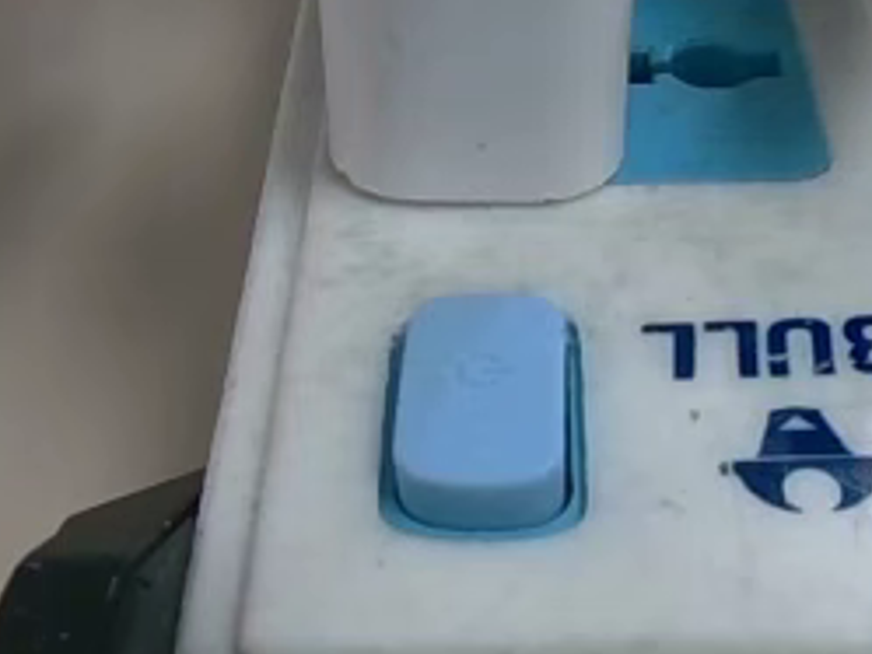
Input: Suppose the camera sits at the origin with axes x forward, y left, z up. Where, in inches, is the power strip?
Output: [3.2, -0.7, -0.4]
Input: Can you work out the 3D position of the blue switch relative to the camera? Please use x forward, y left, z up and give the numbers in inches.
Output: [3.3, 0.0, -0.1]
